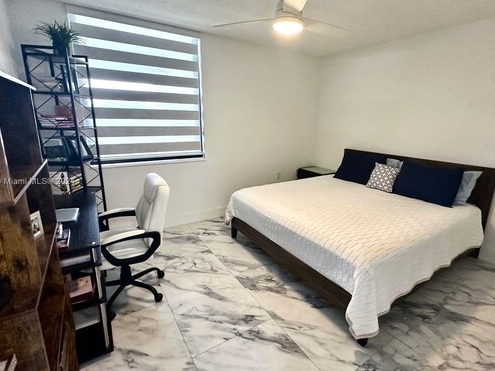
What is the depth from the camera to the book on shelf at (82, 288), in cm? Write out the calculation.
Edges: (68, 292), (93, 288)
Actual size across the line of sight ≈ 14.8 cm
Size in the image = sqrt((93 - 68)^2 + (292 - 288)^2) = 25 px
Focal length ≈ 260 px
Distance = focal length * actual size / size in the image = 260 * 14.8 / 25 = 153.9 cm
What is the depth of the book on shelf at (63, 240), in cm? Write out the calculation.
Edges: (63, 230), (63, 249)
Actual size across the line of sight ≈ 10.3 cm
Size in the image = 249 - 230 = 19 px
Distance = focal length * actual size / size in the image = 260 * 10.3 / 19 = 140.9 cm
